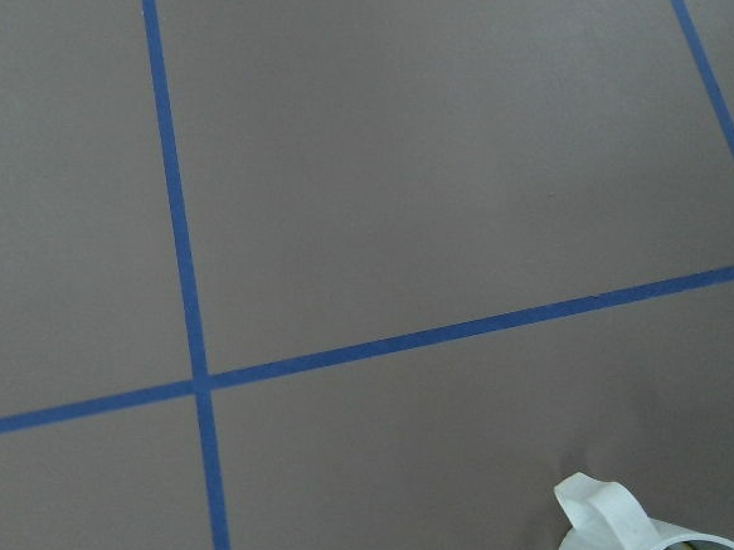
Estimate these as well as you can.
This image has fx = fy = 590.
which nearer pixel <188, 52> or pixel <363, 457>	pixel <363, 457>
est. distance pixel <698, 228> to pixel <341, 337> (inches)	10.2
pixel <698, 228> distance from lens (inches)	16.1
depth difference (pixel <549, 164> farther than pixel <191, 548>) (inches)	2.6
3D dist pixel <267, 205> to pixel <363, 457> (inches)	7.1
